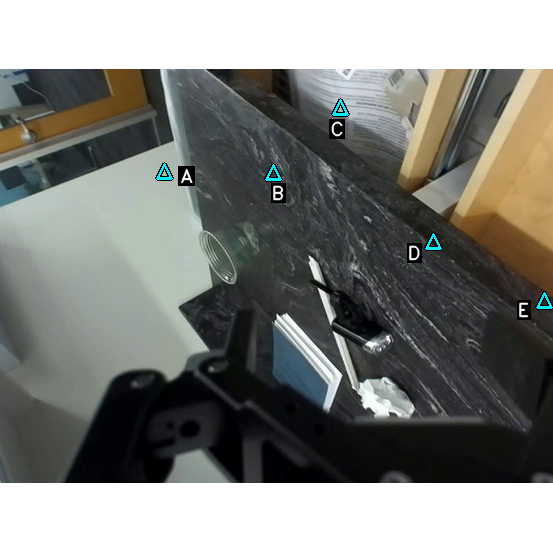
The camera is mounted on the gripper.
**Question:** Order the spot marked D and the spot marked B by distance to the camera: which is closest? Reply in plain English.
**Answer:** The spot marked D is closer to the camera.

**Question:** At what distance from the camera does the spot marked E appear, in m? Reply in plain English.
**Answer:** I'd estimate 0.353m.

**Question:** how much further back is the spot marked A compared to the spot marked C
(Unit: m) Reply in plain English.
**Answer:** By about 0.859m.

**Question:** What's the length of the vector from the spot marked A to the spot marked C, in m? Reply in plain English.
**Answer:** I'd say 0.983m.

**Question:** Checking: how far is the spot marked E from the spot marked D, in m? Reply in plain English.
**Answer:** I get 0.105m.

